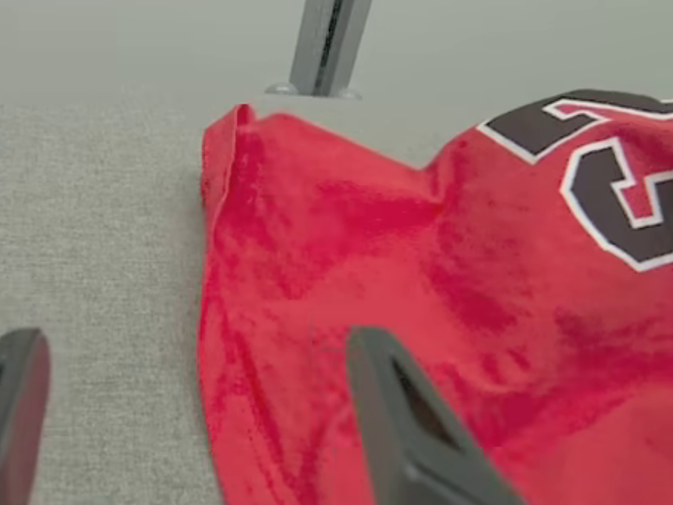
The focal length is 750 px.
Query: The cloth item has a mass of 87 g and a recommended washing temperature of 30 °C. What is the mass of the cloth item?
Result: The mass of the cloth item is 87 g.
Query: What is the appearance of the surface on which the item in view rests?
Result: A grey, finely textured surface
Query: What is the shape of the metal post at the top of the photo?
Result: The metal post is straight and narrow, with a groove along its length.
Query: What's the depth to the spot at x=643, y=470?
Result: 22 cm from the camera.
Query: Which is further into the scene, the garment at pixel x=612, y=326 or the spot at x=305, y=77?
Result: The spot at x=305, y=77 is deeper.
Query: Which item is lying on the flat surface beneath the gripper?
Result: A red cloth item with black markings outlined in white is lying on the surface.
Query: What distance is the spot at x=202, y=294 from the camera at?
Result: Close to 24 cm.
